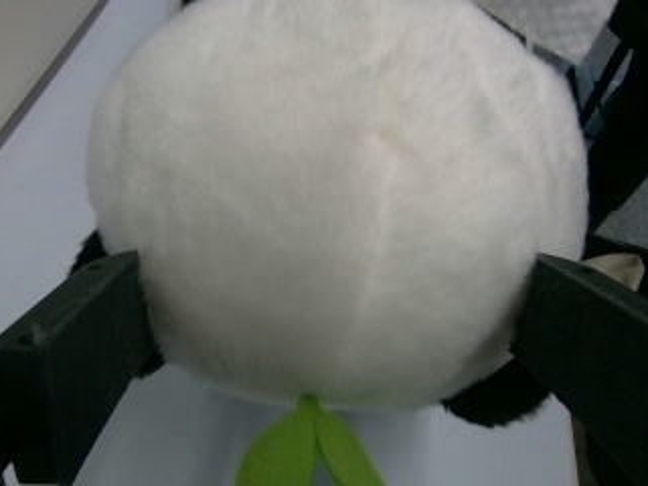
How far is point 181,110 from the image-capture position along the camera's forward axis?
0.090m

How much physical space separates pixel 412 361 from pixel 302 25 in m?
0.073

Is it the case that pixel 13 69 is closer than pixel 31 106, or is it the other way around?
pixel 13 69

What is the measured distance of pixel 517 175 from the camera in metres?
0.094

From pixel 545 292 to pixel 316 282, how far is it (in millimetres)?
46

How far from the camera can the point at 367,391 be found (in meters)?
0.100

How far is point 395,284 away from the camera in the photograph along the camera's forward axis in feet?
0.283

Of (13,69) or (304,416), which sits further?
(13,69)

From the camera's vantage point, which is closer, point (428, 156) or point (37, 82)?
point (428, 156)

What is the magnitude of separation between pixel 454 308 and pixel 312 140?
0.044 metres

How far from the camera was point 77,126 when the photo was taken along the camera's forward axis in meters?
0.221

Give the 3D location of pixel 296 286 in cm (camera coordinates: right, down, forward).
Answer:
(-0.6, 0.9, 8.6)

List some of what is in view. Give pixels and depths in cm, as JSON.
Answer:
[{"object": "green ribbon", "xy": [308, 446], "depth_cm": 7.3}]

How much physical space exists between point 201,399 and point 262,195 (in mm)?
114

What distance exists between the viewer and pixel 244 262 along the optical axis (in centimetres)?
8.7

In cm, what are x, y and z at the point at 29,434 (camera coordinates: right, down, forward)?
(-4.1, 2.7, 5.8)

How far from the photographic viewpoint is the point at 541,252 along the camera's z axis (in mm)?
98

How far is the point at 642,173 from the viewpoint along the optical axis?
0.443 m
